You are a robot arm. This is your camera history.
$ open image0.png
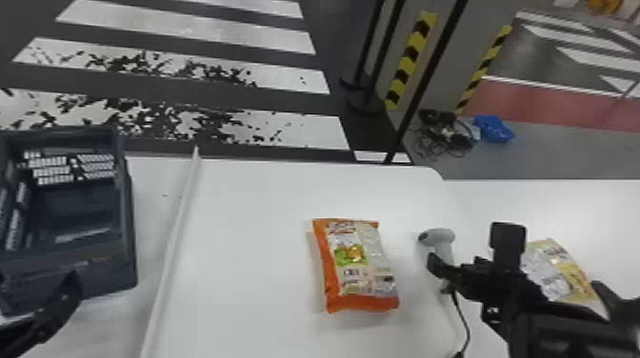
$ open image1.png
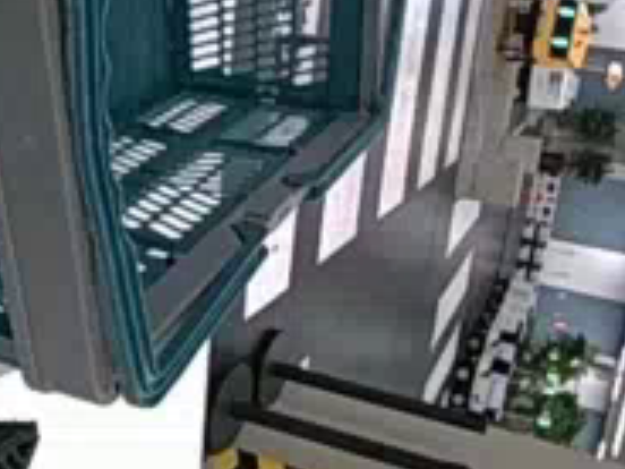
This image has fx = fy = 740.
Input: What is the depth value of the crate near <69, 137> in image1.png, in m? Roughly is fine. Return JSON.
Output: {"estimate_m": 0.2}
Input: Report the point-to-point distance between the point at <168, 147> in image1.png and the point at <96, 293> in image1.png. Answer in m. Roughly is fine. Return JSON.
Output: {"estimate_m": 0.2}
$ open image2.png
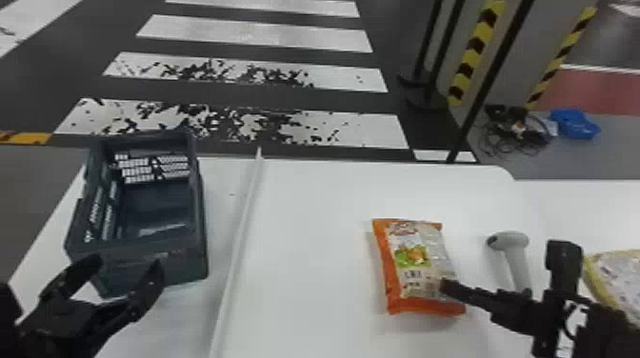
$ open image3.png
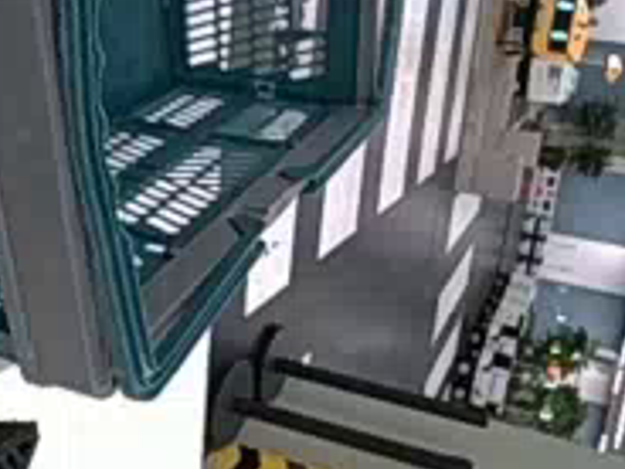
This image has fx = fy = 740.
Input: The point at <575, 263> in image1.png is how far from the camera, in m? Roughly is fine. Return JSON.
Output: {"estimate_m": 13.6}
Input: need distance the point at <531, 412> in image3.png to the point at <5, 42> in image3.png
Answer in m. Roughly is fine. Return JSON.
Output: {"estimate_m": 10.5}
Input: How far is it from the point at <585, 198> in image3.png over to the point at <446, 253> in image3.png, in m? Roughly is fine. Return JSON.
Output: {"estimate_m": 7.5}
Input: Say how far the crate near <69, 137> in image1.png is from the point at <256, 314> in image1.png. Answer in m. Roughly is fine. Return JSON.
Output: {"estimate_m": 2.6}
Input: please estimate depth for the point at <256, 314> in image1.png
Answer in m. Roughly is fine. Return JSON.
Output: {"estimate_m": 2.8}
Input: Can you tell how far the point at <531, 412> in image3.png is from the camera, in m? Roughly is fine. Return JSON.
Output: {"estimate_m": 9.9}
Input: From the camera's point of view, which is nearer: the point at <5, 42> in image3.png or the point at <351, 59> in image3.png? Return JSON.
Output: {"estimate": "point at <5, 42> in image3.png"}
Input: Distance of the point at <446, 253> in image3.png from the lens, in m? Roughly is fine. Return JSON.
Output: {"estimate_m": 6.9}
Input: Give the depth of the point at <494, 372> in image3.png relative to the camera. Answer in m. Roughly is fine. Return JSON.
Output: {"estimate_m": 9.6}
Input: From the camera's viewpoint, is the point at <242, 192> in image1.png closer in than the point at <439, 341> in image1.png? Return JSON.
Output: {"estimate": true}
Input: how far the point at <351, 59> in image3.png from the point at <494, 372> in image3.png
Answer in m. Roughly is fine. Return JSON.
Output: {"estimate_m": 9.6}
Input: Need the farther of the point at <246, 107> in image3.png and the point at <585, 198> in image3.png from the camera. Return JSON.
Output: {"estimate": "point at <585, 198> in image3.png"}
